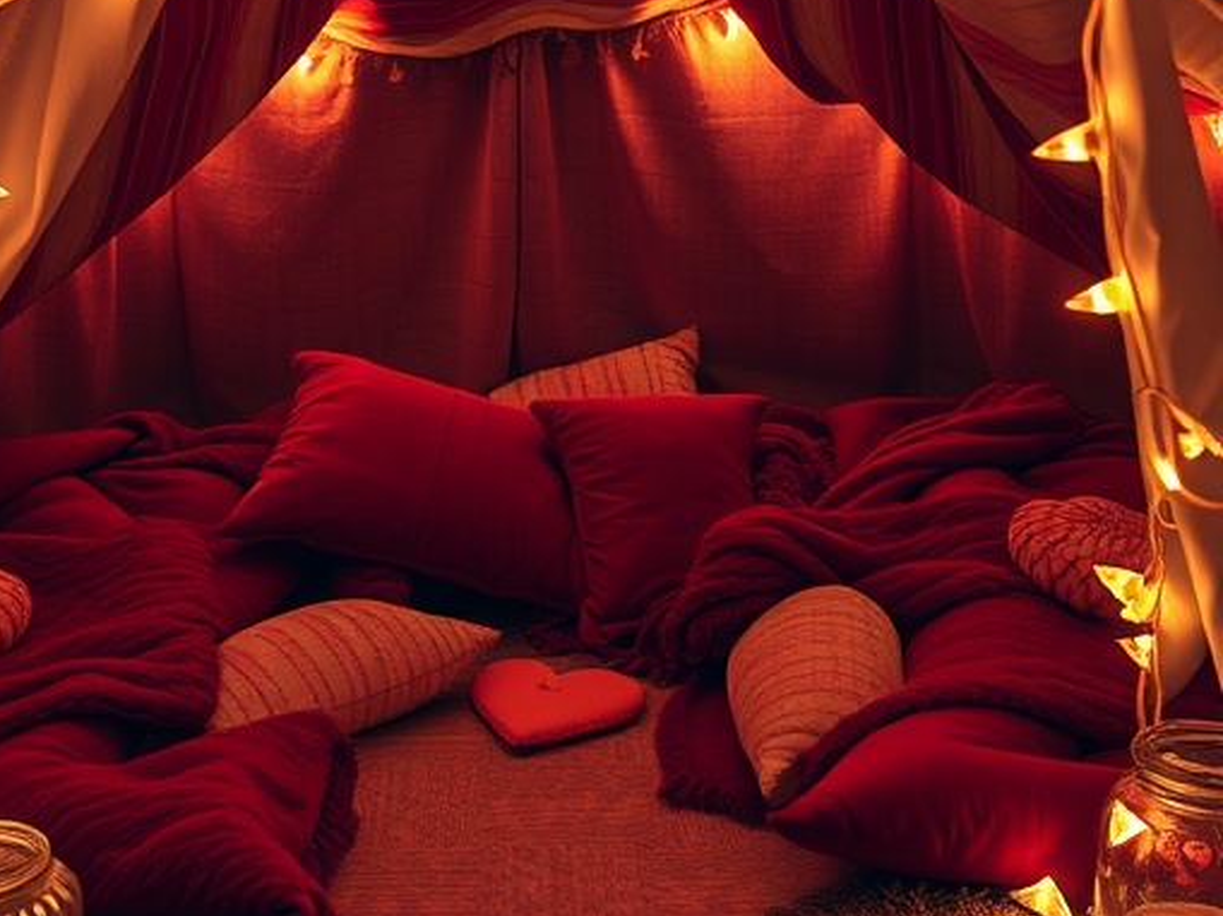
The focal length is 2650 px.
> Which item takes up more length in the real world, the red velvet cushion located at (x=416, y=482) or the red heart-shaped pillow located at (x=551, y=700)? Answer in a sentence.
In reality, between the red velvet cushion located at (x=416, y=482) and the red heart-shaped pillow located at (x=551, y=700), the bigger object is the red velvet cushion.
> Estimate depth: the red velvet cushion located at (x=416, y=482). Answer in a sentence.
The red velvet cushion located at (x=416, y=482) lies at roughly 3.79 meters from the camera.
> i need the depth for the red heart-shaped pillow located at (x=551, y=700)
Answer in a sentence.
The red heart-shaped pillow located at (x=551, y=700) lies at roughly 3.45 meters from the camera.
